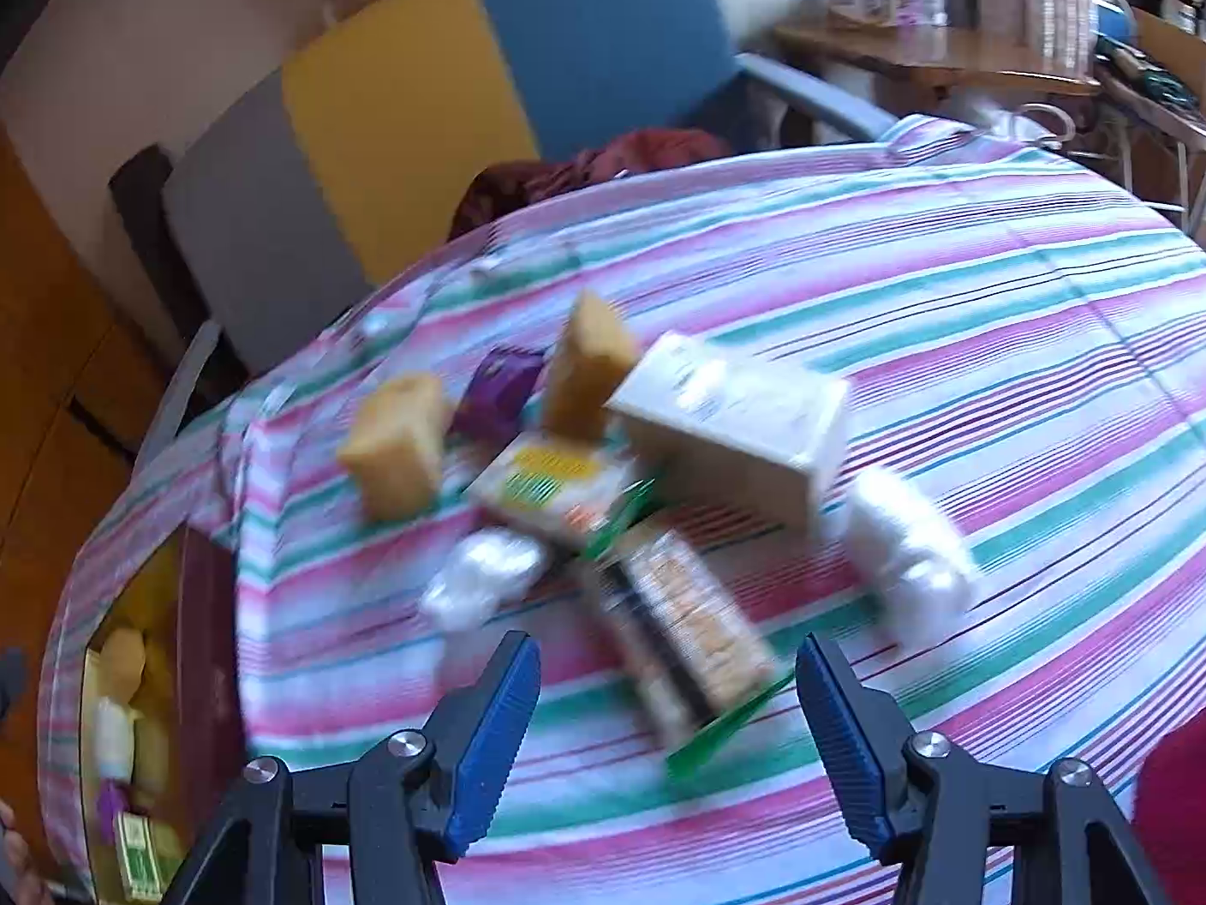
Suppose a pointer is wrongly resting on the purple packet @ [499, 389] instead of the cracker pack. To fix it, should it slide right or left in the picture?
=> right
If you flipped this picture across its horizontal axis, on which side of the purple packet @ [499, 389] would the cracker pack be: right or left?
=> right
Would `dist(the cracker pack) < dist(the purple packet @ [499, 389])` evaluate to true, with dist measured from the camera?
=> yes
Which of the cracker pack or the purple packet @ [499, 389] survives longer if the picture is cropped upward from its bottom?
=> the purple packet
